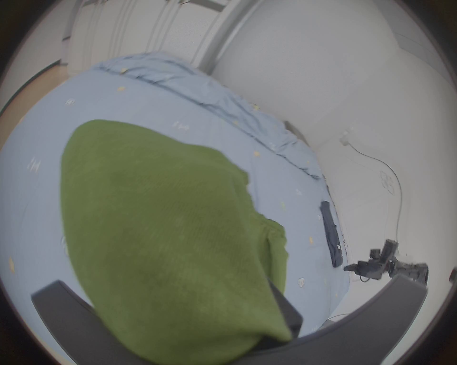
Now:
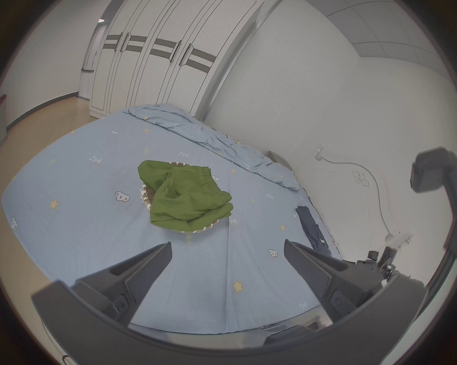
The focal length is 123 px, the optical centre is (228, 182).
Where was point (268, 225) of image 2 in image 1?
[299, 243]
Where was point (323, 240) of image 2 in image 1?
[338, 245]
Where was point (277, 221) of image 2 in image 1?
[306, 232]
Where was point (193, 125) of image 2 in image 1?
[197, 78]
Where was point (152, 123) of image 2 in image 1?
[133, 77]
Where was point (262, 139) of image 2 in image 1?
[280, 106]
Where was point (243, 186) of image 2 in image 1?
[270, 182]
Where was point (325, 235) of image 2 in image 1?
[340, 237]
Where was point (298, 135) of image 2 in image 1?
[322, 108]
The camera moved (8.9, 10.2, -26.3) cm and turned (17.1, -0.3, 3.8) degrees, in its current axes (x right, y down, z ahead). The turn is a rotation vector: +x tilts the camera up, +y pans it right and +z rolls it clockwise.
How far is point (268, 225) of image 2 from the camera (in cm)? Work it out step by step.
Match in image 1: (299, 243)
Lens distortion: too large to triangulate
Estimated depth ≈ 57.5 cm
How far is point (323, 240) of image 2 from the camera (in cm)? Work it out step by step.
Match in image 1: (338, 245)
Lens distortion: too large to triangulate
Estimated depth ≈ 70.9 cm
